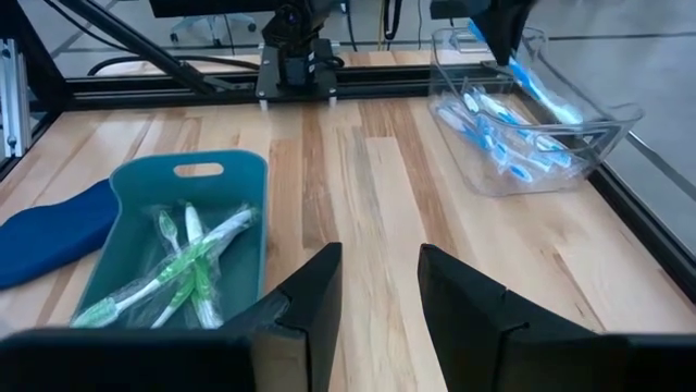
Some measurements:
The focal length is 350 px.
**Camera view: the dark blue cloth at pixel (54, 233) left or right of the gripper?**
left

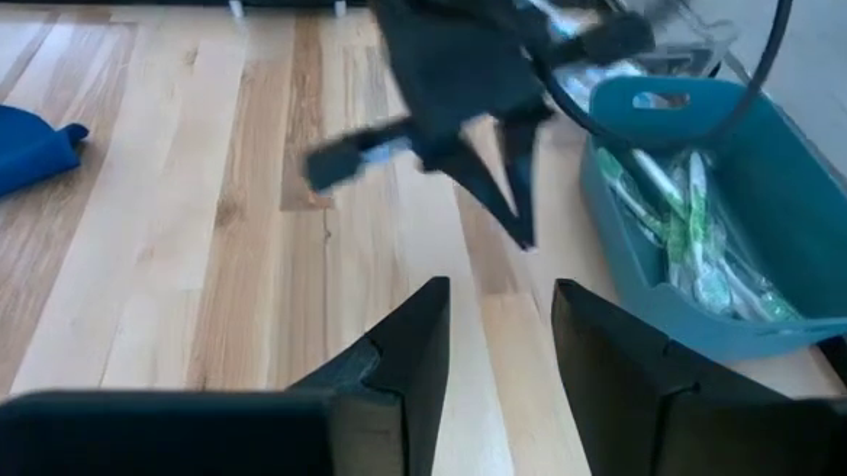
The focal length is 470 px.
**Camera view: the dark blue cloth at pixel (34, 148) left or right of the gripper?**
left

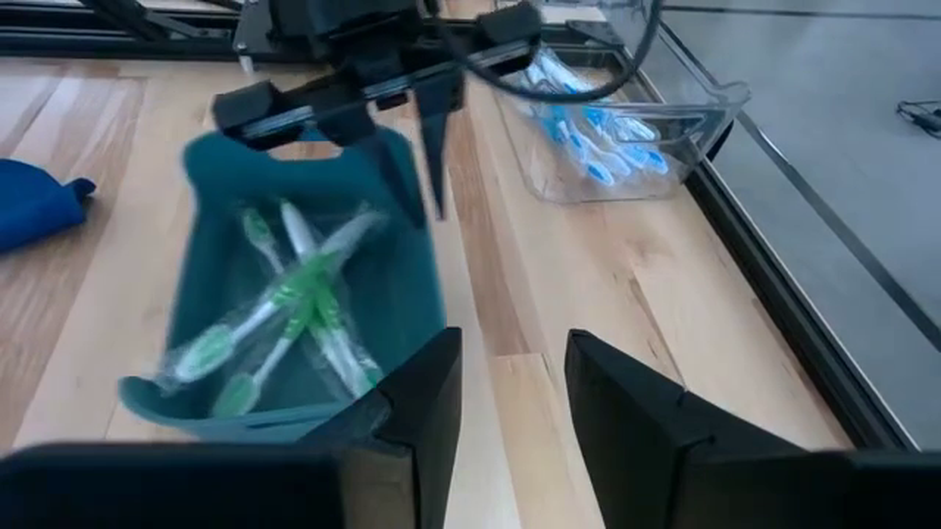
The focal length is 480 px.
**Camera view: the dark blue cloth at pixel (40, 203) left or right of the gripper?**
left

